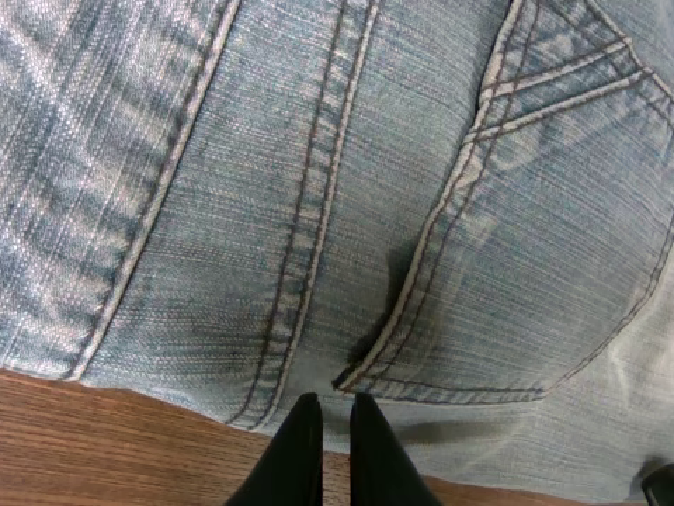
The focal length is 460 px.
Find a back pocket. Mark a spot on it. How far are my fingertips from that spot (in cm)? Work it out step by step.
Where the fingertips would meet: pixel (336, 415), depth ≈ 9.5 cm
Back pocket: pixel (553, 224), depth ≈ 14.3 cm
Forward = object depth − fingertip depth = 14.3 − 9.5 = 4.8 cm
Right of the fingertips ≈ 6.8 cm
Down from the fingertips ≈ -4.3 cm
Distance = √(forward² + right² + down²) = √(4.8² + 6.8² + (-4.3)²) = 9.4 cm
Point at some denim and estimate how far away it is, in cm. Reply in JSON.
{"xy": [426, 203], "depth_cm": 12.0}
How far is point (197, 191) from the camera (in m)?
0.10
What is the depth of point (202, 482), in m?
0.16
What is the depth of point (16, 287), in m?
0.08
